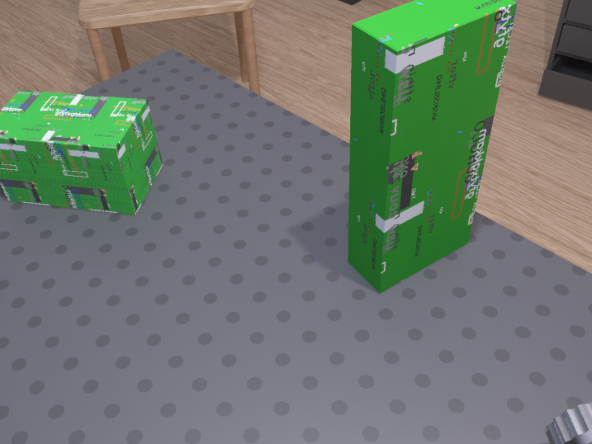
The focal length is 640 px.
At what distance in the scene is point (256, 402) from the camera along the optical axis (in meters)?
0.406

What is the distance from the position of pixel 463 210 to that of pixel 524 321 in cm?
8.7

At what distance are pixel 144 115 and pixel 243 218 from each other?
0.120 m

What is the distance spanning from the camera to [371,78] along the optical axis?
360mm

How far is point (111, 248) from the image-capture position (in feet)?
1.677

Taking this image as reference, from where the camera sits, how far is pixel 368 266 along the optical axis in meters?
0.462

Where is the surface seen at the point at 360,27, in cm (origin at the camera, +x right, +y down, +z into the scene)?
(3.5, -10.6, 34.9)

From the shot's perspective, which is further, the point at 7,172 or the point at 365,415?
the point at 7,172

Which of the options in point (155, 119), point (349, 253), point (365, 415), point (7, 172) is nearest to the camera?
point (365, 415)

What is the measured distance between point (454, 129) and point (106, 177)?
0.910 feet

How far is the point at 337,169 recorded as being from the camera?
1.871ft

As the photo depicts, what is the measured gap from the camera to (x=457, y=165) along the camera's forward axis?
42.5cm

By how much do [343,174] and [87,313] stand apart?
0.245 meters

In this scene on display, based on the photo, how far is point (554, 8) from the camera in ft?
7.909

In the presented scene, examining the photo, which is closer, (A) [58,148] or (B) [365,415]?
(B) [365,415]

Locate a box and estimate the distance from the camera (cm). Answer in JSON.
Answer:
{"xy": [74, 151], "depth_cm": 49.9}

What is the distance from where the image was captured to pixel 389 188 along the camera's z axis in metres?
0.396

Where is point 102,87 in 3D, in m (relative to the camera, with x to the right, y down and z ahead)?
(-0.209, -0.145, 0.688)
